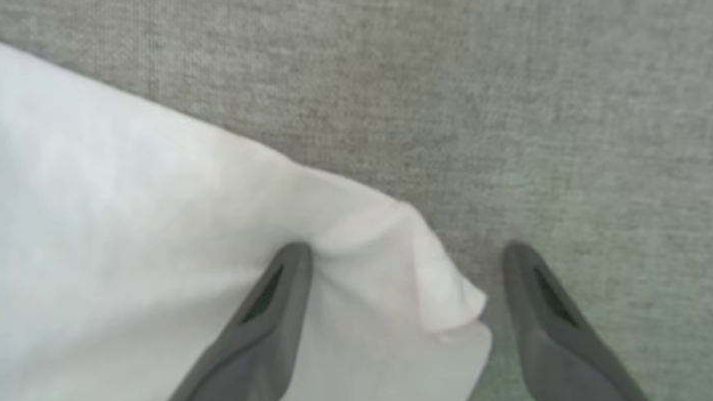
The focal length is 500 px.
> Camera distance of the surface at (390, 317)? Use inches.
It's about 3.7 in away.
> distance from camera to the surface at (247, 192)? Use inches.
The depth is 3.5 in.
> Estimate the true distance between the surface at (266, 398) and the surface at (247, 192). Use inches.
1.4 in or so.
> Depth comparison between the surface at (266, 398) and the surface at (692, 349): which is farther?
The surface at (692, 349) is farther.
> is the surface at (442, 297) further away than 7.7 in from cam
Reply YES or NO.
NO
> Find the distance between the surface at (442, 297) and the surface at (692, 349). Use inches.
Just about 2.4 in.
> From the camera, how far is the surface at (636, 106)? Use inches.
3.8 in from the camera.
